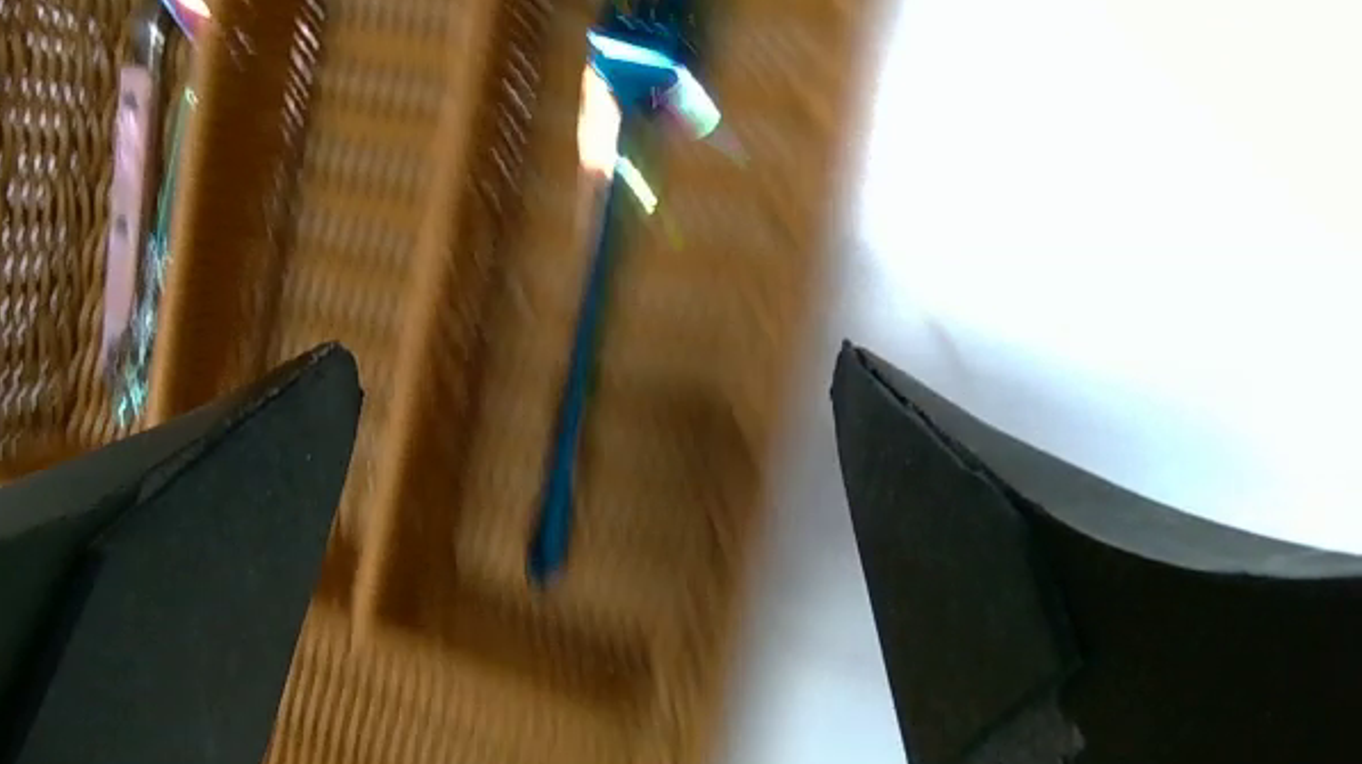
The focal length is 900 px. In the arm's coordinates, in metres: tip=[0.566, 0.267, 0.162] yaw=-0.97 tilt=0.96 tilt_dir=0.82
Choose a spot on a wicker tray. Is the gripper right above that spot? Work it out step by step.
Wicker tray: at (375, 188)
Going straight down, the gripper lands at: (740, 336)
Error right in the picture: about -0.126 m
Error up in the picture: about 0.049 m
Picture right, in the arm's axes = (cos(yaw), sin(yaw)) = (cos(-0.97), sin(-0.97)) = (0.565, -0.825)
Picture up, in the arm's axes = (-sin(yaw), cos(yaw)) = (0.825, 0.565)
Move = error right * picture right + error up * picture up = -0.126 * (0.565, -0.825) + 0.049 * (0.825, 0.565) = (-0.031, 0.132) m
New position = tip + move = (0.566, 0.267) + (-0.031, 0.132) = (0.535, 0.399) m
Distance to move = sqrt((-0.031)^2 + 0.132^2) = 0.136 m
Lined up (within 0.02 m)? 0.136 >= 0.02, so no
